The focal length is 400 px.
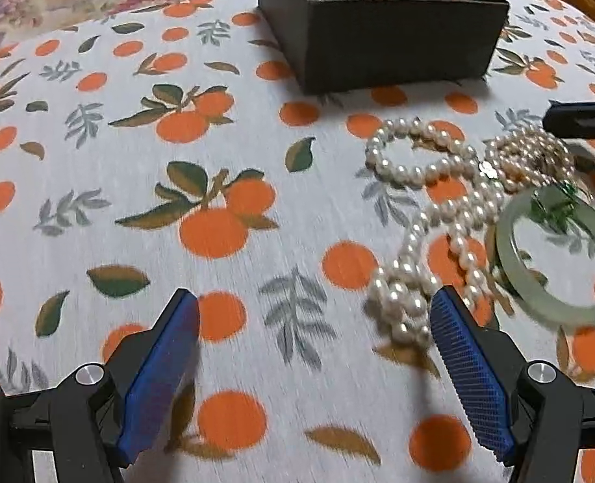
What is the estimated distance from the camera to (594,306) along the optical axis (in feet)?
0.461

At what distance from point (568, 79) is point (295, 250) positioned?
0.263 metres

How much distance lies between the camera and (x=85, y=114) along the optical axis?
0.642 feet

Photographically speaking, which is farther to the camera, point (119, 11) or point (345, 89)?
point (119, 11)

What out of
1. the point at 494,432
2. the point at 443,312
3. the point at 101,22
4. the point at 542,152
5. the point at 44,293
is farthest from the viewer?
the point at 101,22

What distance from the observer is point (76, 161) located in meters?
0.177

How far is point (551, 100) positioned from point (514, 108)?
0.143 feet

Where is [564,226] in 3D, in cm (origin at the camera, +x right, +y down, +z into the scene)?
(13.2, -0.3, 16.7)

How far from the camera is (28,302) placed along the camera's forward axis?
0.136 metres

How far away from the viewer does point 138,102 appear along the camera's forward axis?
201mm

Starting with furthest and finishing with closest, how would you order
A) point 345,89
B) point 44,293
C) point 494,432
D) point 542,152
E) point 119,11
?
point 119,11
point 345,89
point 542,152
point 44,293
point 494,432

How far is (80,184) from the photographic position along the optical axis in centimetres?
16.9

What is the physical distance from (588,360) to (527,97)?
17.9 centimetres

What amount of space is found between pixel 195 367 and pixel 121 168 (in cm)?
10.2

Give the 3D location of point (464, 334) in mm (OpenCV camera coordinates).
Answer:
(41, 24, 93)

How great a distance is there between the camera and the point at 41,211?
159mm

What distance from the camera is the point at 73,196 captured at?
0.165 m

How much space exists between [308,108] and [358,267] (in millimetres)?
95

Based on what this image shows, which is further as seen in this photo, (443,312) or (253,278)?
(253,278)

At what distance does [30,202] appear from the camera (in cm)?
16.2

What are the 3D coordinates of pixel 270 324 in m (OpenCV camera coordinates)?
(-0.010, 0.029, 0.139)

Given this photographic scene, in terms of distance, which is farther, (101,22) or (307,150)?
(101,22)

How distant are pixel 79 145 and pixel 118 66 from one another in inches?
2.87
